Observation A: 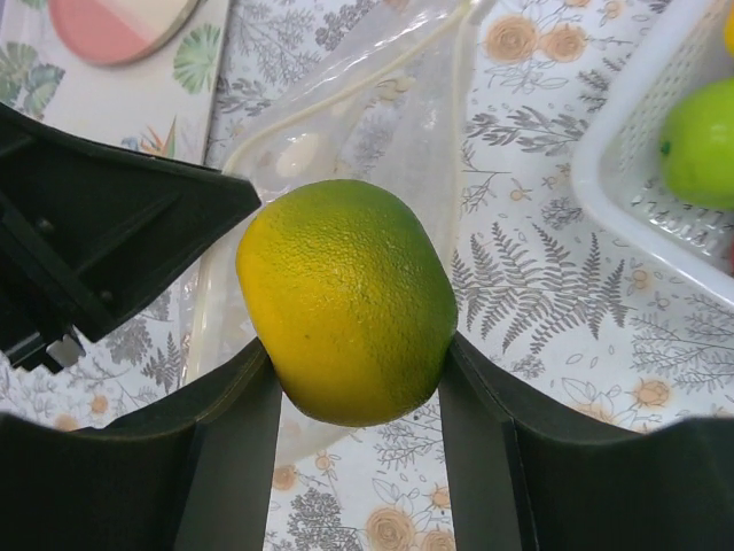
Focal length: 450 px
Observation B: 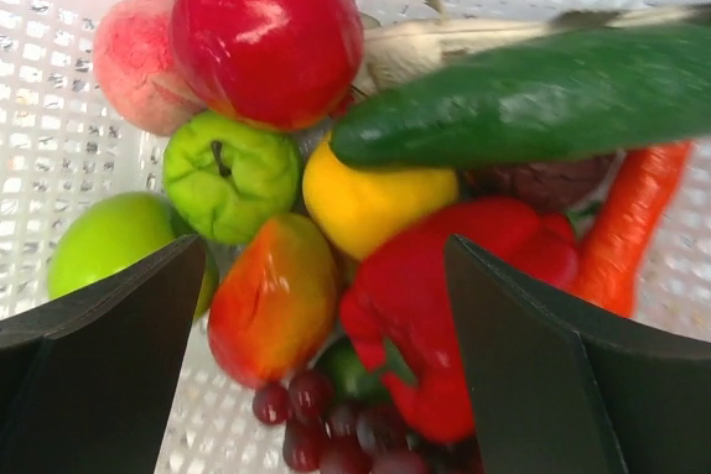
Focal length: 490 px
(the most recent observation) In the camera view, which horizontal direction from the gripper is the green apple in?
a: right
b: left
b
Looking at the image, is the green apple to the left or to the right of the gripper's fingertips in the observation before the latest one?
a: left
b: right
b
